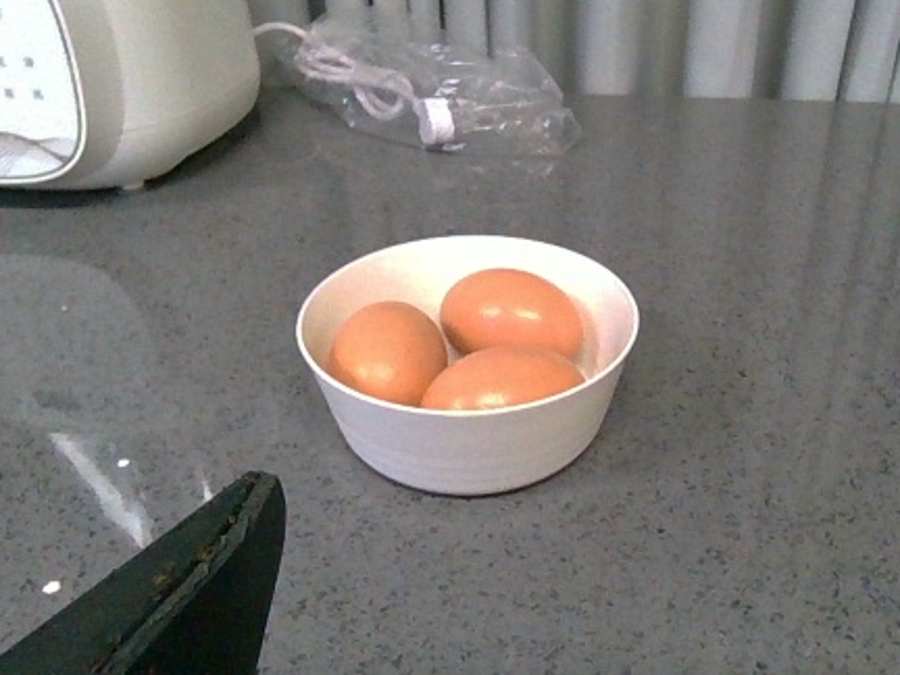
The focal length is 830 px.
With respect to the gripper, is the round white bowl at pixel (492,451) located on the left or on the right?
I'm going with left.

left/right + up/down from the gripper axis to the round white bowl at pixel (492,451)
Go 2.3cm to the left and 9.6cm down.

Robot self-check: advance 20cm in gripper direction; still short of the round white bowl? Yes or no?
No.

